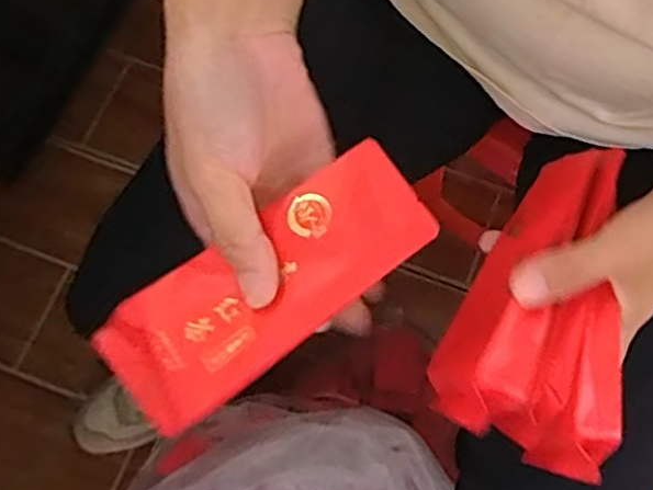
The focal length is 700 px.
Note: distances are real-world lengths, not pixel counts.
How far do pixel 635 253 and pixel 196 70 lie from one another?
20.8 cm

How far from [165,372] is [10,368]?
0.840 meters

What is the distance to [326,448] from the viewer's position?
63.6 cm

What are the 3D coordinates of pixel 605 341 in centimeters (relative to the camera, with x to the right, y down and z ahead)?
(13.0, 4.6, 32.1)

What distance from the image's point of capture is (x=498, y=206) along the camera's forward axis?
1005 millimetres

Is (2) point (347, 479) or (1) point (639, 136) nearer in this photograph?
(1) point (639, 136)

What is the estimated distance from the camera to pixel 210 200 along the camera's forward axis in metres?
0.305

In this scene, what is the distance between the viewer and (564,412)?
316mm

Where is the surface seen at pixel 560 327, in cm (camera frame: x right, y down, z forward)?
(10.7, 3.8, 31.9)

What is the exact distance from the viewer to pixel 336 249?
32.4cm

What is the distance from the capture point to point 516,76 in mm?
395

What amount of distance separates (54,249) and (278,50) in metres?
0.885

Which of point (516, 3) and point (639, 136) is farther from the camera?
point (639, 136)

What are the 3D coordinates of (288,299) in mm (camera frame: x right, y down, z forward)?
(-13, 21, 324)

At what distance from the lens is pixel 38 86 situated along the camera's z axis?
111.1 centimetres

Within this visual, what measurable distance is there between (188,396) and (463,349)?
12.0 centimetres

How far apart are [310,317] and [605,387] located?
13.7cm

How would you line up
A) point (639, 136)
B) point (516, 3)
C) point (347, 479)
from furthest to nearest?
point (347, 479) > point (639, 136) > point (516, 3)

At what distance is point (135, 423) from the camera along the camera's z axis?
968 mm

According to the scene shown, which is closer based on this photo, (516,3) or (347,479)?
(516,3)

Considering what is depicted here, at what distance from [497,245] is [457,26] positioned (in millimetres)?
136

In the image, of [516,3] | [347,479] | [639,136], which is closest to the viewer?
[516,3]

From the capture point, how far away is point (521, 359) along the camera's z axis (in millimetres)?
313
